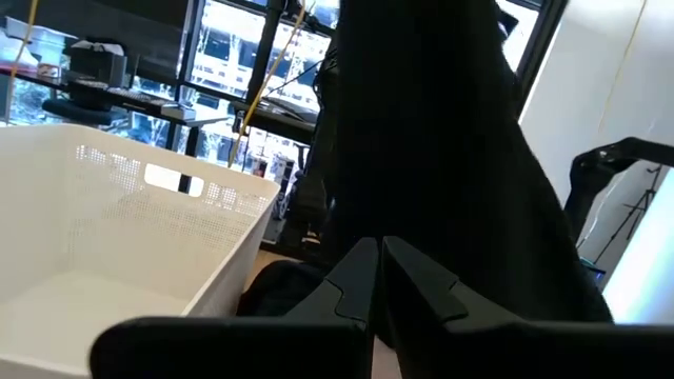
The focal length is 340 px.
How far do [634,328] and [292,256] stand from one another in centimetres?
75.3

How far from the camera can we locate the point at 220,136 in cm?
282.0

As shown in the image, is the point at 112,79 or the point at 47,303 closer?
the point at 47,303

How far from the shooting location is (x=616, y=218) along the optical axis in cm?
306.6

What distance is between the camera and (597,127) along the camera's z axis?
9.635 feet

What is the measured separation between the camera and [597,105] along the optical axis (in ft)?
9.535

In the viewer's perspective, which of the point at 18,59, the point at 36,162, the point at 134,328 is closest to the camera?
the point at 134,328

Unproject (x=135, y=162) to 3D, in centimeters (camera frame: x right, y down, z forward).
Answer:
(-28.0, -4.2, 46.3)

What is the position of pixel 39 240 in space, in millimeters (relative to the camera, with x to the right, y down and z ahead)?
(-377, 59, 423)

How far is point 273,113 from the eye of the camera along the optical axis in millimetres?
1148

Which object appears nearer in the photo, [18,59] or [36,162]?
[36,162]

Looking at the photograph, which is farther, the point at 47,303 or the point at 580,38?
the point at 580,38

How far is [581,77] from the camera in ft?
9.413

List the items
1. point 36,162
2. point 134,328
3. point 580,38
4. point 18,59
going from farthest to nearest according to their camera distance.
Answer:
point 580,38 > point 18,59 > point 36,162 > point 134,328

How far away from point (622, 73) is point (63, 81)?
13.387 ft

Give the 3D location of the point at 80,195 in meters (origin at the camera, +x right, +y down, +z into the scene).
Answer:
(-0.356, 0.003, 0.463)

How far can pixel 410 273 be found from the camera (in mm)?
76

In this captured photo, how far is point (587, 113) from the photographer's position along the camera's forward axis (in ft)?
9.566

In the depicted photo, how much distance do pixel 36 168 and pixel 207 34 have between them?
319.9 cm

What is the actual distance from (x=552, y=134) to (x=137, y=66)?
371.8 cm

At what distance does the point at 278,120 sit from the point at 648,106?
341.3 cm

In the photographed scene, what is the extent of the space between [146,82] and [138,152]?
3140 mm

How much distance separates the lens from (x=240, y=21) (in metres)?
3.114
